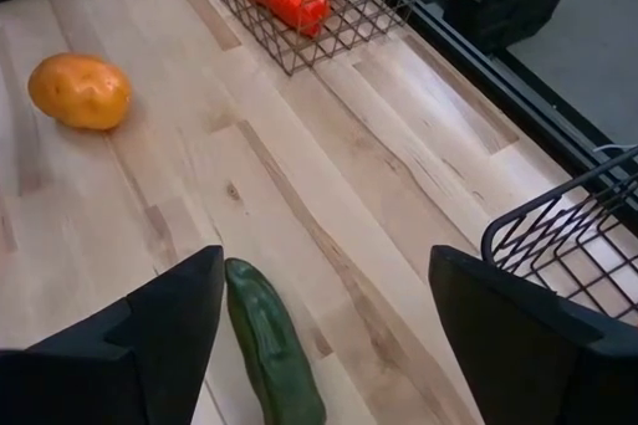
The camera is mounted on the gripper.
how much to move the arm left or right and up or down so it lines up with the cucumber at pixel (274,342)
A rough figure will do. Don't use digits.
Three centimetres to the left, twelve centimetres down.

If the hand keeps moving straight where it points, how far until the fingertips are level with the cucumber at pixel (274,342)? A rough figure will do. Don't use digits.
Eleven centimetres.

